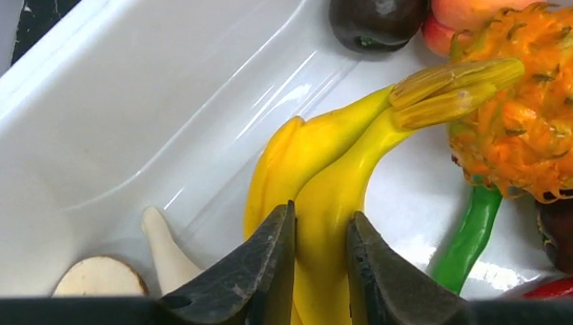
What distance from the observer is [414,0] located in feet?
0.883

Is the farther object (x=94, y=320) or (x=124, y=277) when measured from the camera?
(x=124, y=277)

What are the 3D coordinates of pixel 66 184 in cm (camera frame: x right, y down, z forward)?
(-11.2, 1.1, 24.3)

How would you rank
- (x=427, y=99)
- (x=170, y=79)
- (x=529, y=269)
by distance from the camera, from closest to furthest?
(x=427, y=99) < (x=170, y=79) < (x=529, y=269)

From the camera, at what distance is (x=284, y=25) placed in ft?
0.963

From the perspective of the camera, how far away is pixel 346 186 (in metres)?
0.137

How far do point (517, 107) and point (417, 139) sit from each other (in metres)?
0.106

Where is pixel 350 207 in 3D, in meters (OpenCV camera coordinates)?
(0.019, 0.014, 0.136)

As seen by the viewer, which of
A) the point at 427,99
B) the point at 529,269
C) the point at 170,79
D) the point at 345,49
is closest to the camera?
the point at 427,99

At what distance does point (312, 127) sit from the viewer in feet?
0.496

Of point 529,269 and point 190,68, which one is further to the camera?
point 529,269

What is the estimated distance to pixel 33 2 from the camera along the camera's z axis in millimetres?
362

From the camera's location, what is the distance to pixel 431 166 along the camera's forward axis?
299mm

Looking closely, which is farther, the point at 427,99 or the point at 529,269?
the point at 529,269

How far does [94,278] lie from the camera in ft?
0.919

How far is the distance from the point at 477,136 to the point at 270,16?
139mm

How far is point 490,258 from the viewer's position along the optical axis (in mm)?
280

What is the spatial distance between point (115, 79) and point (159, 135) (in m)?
0.065

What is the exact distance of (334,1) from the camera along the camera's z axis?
0.284 meters

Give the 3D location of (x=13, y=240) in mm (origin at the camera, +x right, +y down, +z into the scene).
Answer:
(-138, 40, 242)

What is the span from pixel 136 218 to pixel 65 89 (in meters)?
0.127

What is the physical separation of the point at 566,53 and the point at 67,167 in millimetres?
238

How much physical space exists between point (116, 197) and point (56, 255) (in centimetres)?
4.8
